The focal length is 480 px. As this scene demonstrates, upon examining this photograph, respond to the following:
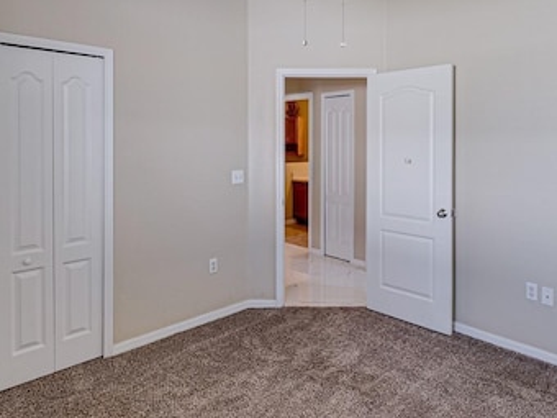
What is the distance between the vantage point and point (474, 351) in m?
3.27

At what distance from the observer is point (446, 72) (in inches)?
132

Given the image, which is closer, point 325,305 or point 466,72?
point 466,72

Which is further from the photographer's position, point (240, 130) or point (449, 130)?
point (240, 130)

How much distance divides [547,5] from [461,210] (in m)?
1.52

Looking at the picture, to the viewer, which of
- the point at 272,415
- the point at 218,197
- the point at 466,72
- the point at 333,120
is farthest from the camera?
the point at 333,120

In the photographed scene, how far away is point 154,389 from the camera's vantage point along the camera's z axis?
2.94 m

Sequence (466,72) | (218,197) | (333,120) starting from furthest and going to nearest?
(333,120)
(218,197)
(466,72)

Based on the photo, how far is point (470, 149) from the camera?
132 inches

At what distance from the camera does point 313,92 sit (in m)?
5.96

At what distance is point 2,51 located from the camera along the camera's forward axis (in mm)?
2700

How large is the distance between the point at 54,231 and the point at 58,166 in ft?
1.32

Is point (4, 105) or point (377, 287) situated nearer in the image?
point (4, 105)

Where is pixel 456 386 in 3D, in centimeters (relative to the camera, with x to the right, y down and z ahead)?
(105, 102, 284)

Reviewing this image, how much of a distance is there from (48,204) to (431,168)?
2.61m

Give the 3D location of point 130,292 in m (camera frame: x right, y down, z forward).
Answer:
(-1.00, 0.55, 3.45)

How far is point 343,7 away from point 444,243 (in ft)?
6.87

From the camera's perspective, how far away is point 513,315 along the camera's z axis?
3.24 m

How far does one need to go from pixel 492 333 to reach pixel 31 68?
11.4 ft

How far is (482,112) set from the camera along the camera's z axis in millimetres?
3258

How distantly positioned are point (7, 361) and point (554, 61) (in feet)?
12.3

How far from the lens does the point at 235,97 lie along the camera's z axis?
3.93 m

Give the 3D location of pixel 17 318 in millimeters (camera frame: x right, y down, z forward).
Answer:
(-1494, 610, 2968)
